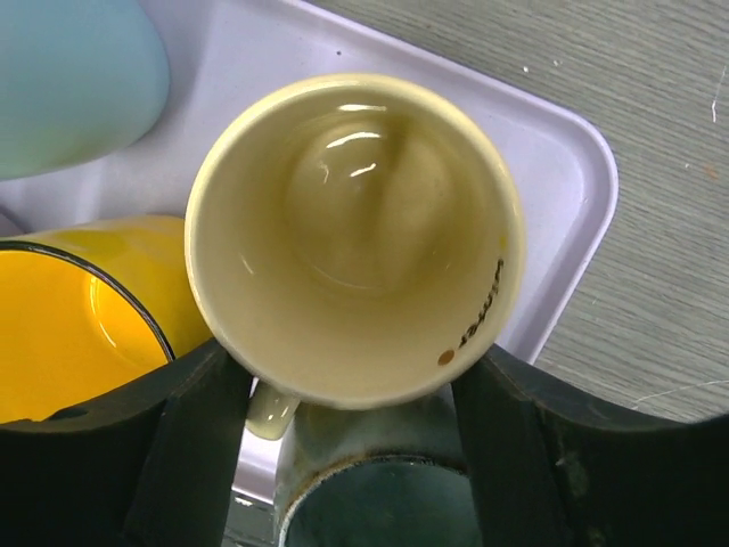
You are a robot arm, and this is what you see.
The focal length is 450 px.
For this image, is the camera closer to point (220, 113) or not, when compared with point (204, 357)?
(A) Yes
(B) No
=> B
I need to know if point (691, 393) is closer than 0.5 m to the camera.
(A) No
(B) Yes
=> B
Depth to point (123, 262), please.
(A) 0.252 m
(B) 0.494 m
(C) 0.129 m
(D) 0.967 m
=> C
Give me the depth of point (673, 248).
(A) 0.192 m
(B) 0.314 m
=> A
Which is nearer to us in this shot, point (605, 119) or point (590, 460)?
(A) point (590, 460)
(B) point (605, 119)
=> A
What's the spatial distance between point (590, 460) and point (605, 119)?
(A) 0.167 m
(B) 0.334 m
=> A
